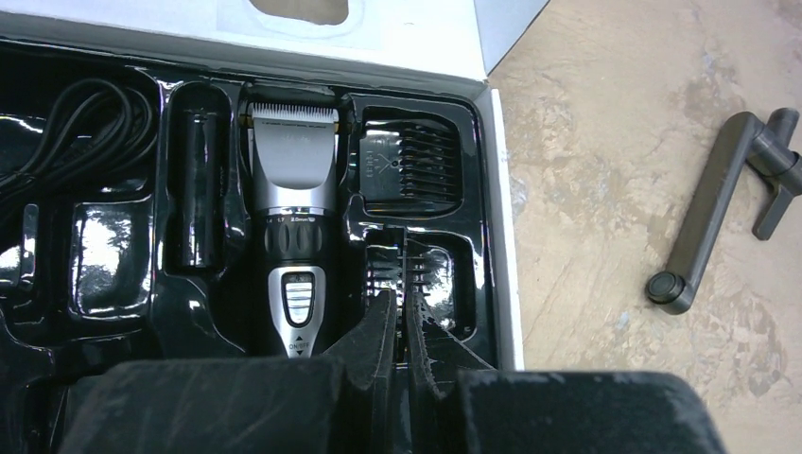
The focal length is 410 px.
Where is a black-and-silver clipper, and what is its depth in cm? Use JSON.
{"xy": [293, 153], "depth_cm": 19.0}
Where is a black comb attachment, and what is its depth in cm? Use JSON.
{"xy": [410, 169], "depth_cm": 19.8}
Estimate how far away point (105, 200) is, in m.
0.166
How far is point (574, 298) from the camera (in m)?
0.280
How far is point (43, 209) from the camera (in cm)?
16.4
